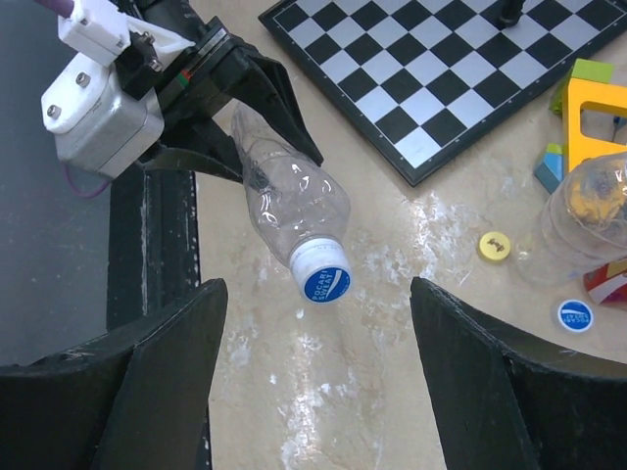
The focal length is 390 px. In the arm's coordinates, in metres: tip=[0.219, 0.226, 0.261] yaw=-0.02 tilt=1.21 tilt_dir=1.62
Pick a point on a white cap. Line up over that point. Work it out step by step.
White cap: at (318, 263)
Spot straight below the gripper: (363, 337)
Error right in the image: about -0.007 m
Error up in the image: about 0.020 m
Image right, in the arm's axes = (cos(yaw), sin(yaw)) = (cos(-0.02), sin(-0.02)) = (1.000, -0.020)
Image up, in the arm's axes = (-sin(yaw), cos(yaw)) = (0.020, 1.000)
Move = error right * image right + error up * image up = -0.007 * (1.000, -0.020) + 0.020 * (0.020, 1.000) = (-0.007, 0.020) m
New position = tip + move = (0.219, 0.226) + (-0.007, 0.020) = (0.212, 0.246) m
Length of the move = sqrt((-0.007)^2 + 0.020^2) = 0.021 m
Already lined up (within 0.02 m)? 0.021 >= 0.02, so no
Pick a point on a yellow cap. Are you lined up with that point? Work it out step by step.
Yellow cap: at (495, 247)
Spot straight below the gripper: (363, 337)
Error right in the image: about 0.130 m
Error up in the image: about 0.084 m
Image right, in the arm's axes = (cos(yaw), sin(yaw)) = (cos(-0.02), sin(-0.02)) = (1.000, -0.020)
Image up, in the arm's axes = (-sin(yaw), cos(yaw)) = (0.020, 1.000)
Move = error right * image right + error up * image up = 0.130 * (1.000, -0.020) + 0.084 * (0.020, 1.000) = (0.132, 0.081) m
New position = tip + move = (0.219, 0.226) + (0.132, 0.081) = (0.351, 0.307) m
Length of the move = sqrt(0.132^2 + 0.081^2) = 0.155 m
Lined up (within 0.02 m)? 0.155 >= 0.02, so no
